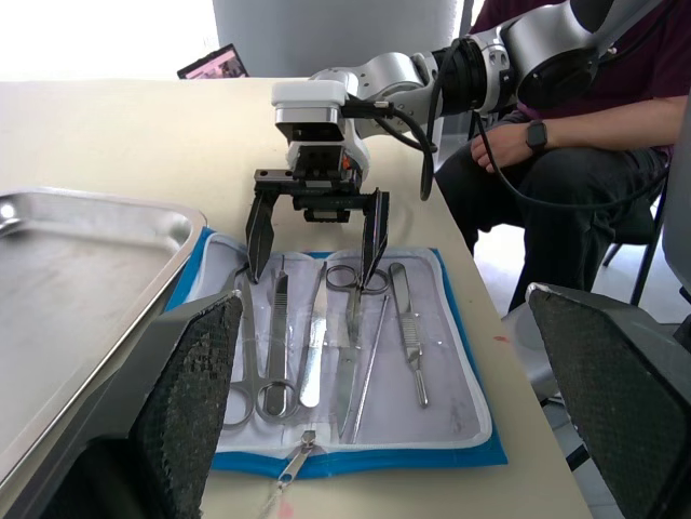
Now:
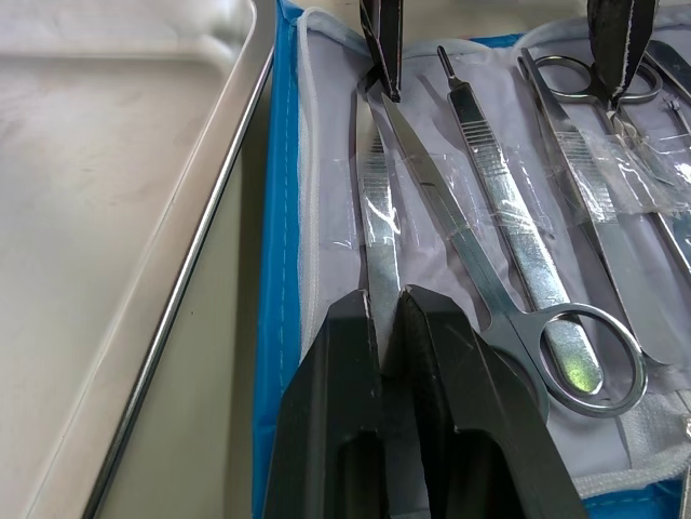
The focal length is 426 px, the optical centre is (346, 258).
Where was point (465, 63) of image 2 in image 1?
[298, 265]
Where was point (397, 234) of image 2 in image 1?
hidden
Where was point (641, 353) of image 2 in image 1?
[311, 409]
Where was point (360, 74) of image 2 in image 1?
[238, 265]
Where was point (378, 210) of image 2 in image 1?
hidden
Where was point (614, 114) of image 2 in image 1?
[358, 298]
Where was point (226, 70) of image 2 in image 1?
[173, 253]
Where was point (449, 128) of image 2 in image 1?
[273, 298]
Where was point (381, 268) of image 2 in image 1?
hidden
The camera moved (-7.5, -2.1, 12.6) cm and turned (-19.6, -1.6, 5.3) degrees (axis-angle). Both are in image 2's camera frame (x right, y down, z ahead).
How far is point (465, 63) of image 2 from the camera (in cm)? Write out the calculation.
Match in image 1: (298, 265)
Lens distortion: small
With the camera's turn undone = (298, 265) rotated by (19.6, 1.6, -5.3) degrees = (302, 119)
Parallax in x = 302 − 465 = -163 px
Pixels from centre = 302 − 346 = -44 px
Depth = (focal length × move right − pixels from centre × move ahead) / parallax = (426 × (-7.5) − (-44) × 12.6) / (-163) = (-3195 − (-554.4)) / (-163) = -2640.6 / (-163) = 16.2 cm
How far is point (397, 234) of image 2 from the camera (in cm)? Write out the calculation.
Match in image 1: hidden, so can't triangulate
Depth ≈ 11.5 cm
